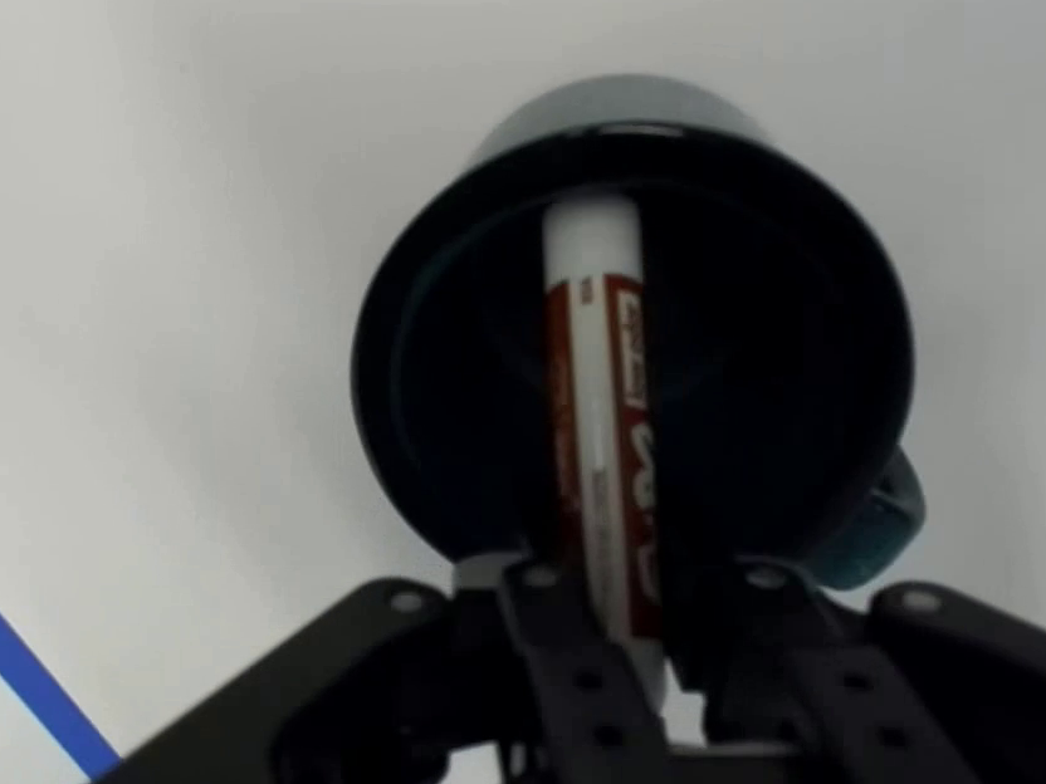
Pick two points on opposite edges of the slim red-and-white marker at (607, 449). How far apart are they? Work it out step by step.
Real size ≈ 1.6 cm
Edges: (556, 453), (653, 447)
Apparent size = sqrt((653 - 556)^2 + (453 - 447)^2) = 97 px
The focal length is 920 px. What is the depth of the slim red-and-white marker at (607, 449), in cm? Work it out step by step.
Distance = focal length * real size / apparent size = 920 * 1.6 / 97 = 15.2 cm
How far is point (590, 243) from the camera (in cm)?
15.7
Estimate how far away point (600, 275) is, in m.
0.156
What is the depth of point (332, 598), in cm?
32.7
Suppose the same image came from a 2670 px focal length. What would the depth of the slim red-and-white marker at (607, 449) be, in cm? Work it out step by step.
Distance = focal length * real size / apparent size = 2670 * 1.6 / 97 = 44.0 cm
